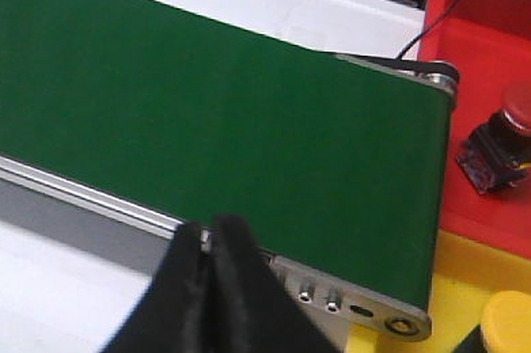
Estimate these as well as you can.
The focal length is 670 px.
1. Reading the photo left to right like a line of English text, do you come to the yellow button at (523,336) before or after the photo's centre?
After
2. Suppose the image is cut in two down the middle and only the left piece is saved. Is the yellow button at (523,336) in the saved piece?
No
